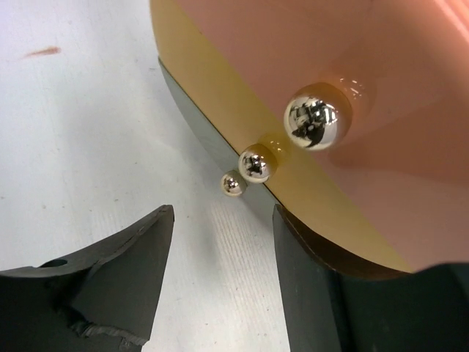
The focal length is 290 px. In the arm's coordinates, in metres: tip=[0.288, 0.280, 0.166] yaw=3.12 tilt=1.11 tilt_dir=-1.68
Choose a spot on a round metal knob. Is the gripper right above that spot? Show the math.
Round metal knob: pixel (233, 185)
Spot straight below the gripper: (202, 226)
Error right in the image ≈ 0.018 m
Error up in the image ≈ 0.030 m
Image right, in the arm's axes = (cos(yaw), sin(yaw)) = (cos(3.12), sin(3.12)) = (-1.000, 0.022)
Image up, in the arm's axes = (-sin(yaw), cos(yaw)) = (-0.022, -1.000)
Move = error right × image right + error up × image up = 0.018 × (-1.000, 0.022) + 0.030 × (-0.022, -1.000) = (-0.019, -0.030) m
Target = tip + move = (0.288, 0.280) + (-0.019, -0.030) = (0.269, 0.250) m
Distance to move = √((-0.019)² + (-0.030)²) = 0.036 m
Lined up (within 0.02 m)? 0.036 ≥ 0.02, so no
